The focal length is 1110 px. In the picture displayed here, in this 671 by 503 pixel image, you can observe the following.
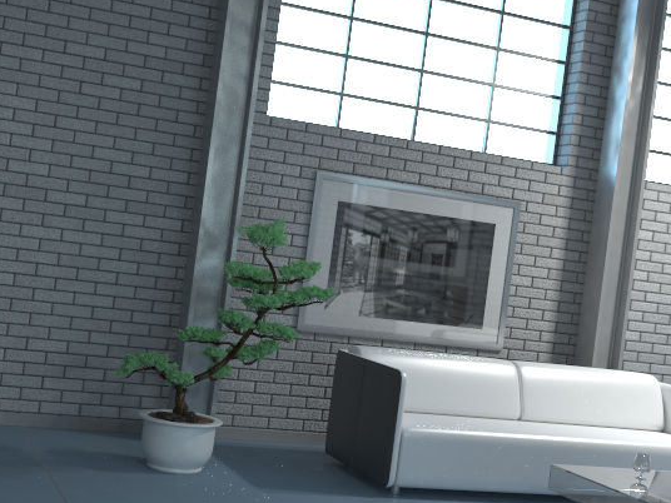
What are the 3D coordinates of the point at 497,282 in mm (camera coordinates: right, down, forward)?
(1084, 205, 7485)

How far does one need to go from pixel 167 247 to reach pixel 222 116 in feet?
2.78

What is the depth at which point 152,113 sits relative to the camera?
6.55 m

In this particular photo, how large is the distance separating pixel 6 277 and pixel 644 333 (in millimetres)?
4432

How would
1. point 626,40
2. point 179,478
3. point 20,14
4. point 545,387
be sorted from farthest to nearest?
point 626,40 → point 545,387 → point 20,14 → point 179,478

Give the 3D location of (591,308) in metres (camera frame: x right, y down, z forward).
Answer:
(1.72, 0.38, 7.54)

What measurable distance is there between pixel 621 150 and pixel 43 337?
12.9 feet

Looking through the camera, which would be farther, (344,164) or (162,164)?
(344,164)

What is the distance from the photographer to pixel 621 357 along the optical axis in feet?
24.8

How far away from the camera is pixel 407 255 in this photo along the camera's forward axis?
284 inches

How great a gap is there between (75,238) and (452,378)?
2.35 meters

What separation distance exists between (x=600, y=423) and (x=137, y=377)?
284 cm

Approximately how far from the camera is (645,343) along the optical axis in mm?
7989

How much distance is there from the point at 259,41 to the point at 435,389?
227 cm

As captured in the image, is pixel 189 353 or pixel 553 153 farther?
pixel 553 153

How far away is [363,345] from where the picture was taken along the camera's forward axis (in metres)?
6.47

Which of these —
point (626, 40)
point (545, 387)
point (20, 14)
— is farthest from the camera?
point (626, 40)

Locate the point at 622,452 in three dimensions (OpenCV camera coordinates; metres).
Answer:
(1.60, 1.12, 6.26)

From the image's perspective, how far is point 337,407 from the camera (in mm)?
6398

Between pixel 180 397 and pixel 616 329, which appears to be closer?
pixel 180 397

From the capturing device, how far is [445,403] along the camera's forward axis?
646 centimetres

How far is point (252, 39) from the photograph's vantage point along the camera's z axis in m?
6.55

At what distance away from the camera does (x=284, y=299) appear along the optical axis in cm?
554
